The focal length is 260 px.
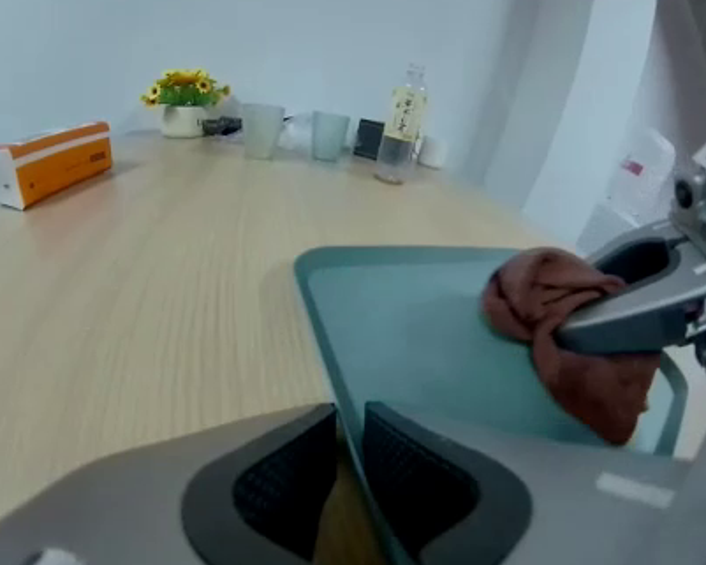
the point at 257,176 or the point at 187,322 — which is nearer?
the point at 187,322

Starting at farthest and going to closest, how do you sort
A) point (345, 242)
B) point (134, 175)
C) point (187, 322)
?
point (134, 175) → point (345, 242) → point (187, 322)

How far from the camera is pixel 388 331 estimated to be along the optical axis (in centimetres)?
15.9

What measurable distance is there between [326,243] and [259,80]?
723mm

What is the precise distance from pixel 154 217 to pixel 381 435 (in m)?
0.261

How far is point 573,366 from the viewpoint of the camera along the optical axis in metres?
0.130

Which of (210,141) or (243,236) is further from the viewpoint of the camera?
(210,141)

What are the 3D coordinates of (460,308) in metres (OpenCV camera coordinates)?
(0.082, 0.020, 0.195)

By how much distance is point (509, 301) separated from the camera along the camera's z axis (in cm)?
15.2

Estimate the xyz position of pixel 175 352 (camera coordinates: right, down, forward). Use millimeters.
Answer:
(-88, 35, 115)

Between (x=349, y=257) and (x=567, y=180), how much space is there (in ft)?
3.816

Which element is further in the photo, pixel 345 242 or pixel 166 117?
pixel 166 117

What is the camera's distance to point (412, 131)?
0.421m

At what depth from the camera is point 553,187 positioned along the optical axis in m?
0.873

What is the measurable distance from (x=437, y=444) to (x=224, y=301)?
13.5cm

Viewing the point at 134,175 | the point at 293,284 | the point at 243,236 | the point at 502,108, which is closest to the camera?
the point at 293,284

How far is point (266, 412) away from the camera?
104 millimetres

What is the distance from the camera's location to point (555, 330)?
139 millimetres

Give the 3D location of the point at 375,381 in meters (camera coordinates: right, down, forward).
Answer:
(0.011, 0.049, 0.128)

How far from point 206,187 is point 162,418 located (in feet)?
0.943

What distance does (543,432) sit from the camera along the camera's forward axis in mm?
128

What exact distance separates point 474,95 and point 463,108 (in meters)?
0.066

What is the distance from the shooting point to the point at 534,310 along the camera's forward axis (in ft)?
0.477
